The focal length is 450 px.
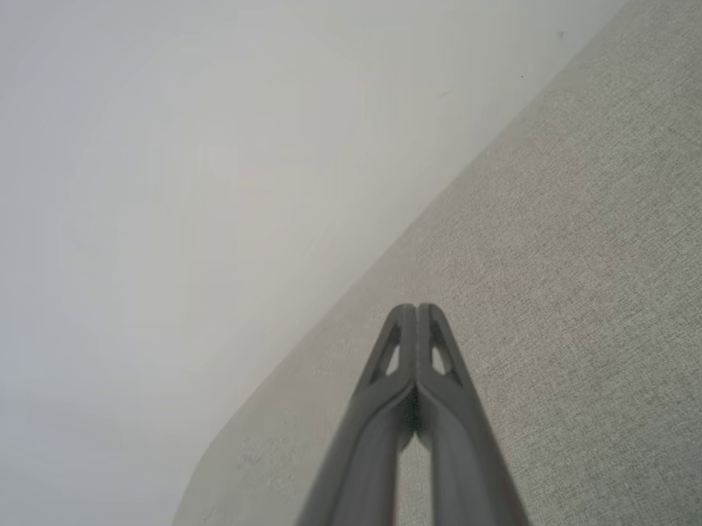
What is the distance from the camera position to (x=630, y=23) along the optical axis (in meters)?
0.305

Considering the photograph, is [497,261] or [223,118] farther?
[223,118]

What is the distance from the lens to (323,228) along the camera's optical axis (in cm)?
70.2

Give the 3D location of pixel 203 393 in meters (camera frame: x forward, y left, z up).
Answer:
(0.902, 0.275, -0.245)

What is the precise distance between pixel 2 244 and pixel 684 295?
83.1 centimetres

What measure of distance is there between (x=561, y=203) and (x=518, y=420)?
12.9 centimetres

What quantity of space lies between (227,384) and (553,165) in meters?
0.764

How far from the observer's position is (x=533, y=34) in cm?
53.5

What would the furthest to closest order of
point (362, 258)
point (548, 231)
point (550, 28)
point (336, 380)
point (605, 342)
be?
point (362, 258), point (550, 28), point (336, 380), point (548, 231), point (605, 342)

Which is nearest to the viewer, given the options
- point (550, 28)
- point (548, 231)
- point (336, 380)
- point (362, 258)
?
point (548, 231)

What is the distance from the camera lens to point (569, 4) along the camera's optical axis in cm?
51.1

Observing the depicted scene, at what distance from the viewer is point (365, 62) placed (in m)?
0.573

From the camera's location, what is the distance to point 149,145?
64.8 centimetres

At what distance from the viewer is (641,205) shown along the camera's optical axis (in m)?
0.204

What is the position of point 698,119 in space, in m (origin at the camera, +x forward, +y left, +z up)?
(0.199, -0.174, 0.071)

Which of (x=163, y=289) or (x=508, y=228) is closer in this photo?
(x=508, y=228)

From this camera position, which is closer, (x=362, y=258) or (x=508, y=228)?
(x=508, y=228)

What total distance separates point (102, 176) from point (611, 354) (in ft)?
2.253

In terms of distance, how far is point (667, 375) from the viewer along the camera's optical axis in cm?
15.9

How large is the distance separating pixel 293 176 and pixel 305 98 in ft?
0.377

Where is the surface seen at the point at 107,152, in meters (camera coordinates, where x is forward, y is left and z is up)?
(0.647, 0.331, 0.152)

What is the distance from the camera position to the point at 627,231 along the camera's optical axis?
0.667 feet

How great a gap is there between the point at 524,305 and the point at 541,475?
0.282ft
